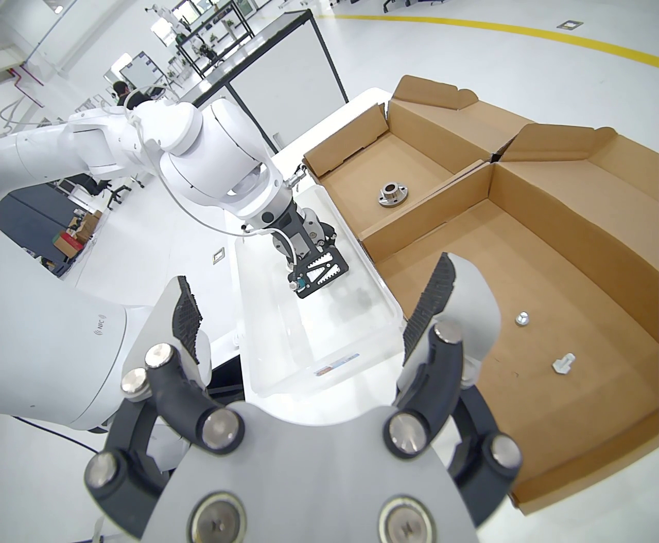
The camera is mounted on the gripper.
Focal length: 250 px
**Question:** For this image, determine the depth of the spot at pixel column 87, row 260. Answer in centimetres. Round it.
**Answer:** 357 cm

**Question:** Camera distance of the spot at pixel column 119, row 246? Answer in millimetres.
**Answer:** 3217 mm

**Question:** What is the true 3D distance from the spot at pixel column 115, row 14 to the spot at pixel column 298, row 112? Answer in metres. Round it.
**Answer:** 5.46 m

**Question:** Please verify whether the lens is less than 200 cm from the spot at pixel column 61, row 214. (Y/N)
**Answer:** N

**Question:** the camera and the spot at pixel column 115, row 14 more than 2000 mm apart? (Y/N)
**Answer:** Y

